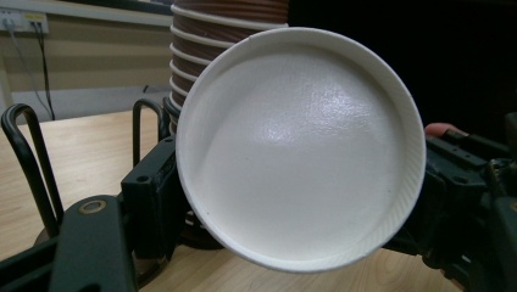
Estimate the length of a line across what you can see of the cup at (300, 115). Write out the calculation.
True size ≈ 6.4 cm
Endpoints: (300, 28), (300, 271)
Size in the image = 271 - 28 = 243 px
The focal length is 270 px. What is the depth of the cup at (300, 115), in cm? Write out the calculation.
Distance = focal length × true size / size in the image = 270 × 6.4 / 243 = 7.1 cm
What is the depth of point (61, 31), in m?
1.210
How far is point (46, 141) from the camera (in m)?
0.359
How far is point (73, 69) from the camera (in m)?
1.316
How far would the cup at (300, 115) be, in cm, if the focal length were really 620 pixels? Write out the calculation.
Distance = focal length × true size / size in the image = 620 × 6.4 / 243 = 16.3 cm
